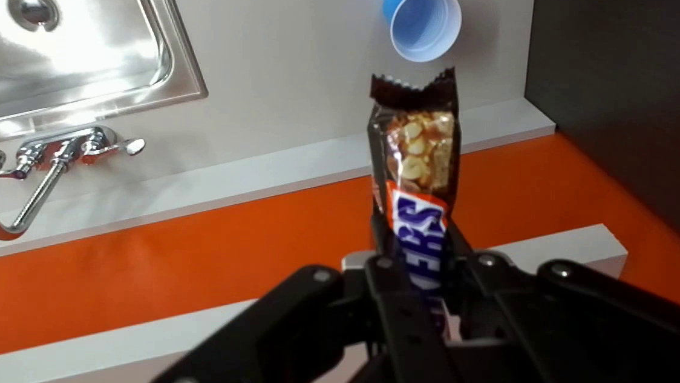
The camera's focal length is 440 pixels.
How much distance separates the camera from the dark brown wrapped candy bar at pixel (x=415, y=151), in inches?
5.9 inches.

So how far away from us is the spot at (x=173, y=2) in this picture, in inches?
23.9 inches.

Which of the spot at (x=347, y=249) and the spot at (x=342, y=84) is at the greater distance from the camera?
The spot at (x=342, y=84).

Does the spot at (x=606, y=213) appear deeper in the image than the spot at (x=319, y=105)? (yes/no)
No.

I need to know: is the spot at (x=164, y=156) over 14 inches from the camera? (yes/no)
Yes.

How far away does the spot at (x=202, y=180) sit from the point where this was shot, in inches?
28.9 inches.

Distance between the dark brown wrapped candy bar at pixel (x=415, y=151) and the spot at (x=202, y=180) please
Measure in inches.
25.1 inches.

